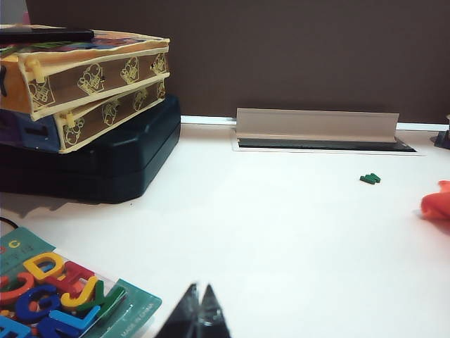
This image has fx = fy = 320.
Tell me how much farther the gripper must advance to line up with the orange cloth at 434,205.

About 11.6 in.

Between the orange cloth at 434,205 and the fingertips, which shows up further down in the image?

The fingertips.

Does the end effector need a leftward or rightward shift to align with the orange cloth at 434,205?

Right.

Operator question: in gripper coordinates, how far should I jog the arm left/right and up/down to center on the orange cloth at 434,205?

11.1 in to the right, then 6.8 in down.

